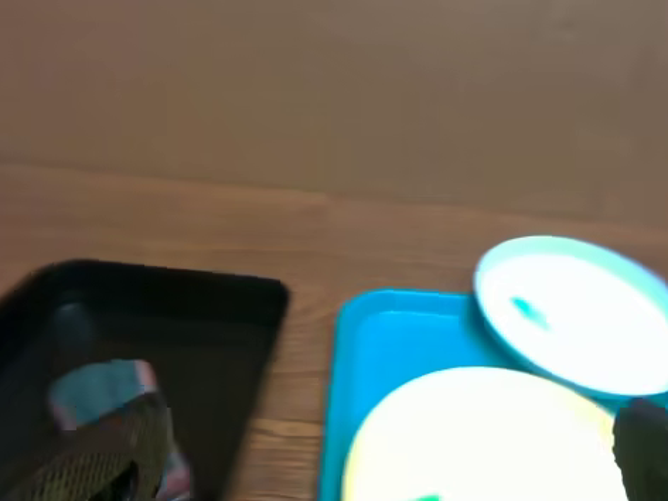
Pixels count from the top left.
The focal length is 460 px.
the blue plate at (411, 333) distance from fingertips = 28.5 centimeters
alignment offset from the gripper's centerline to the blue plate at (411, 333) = right 1.4 centimeters, then down 15.1 centimeters
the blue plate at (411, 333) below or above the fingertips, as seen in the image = above
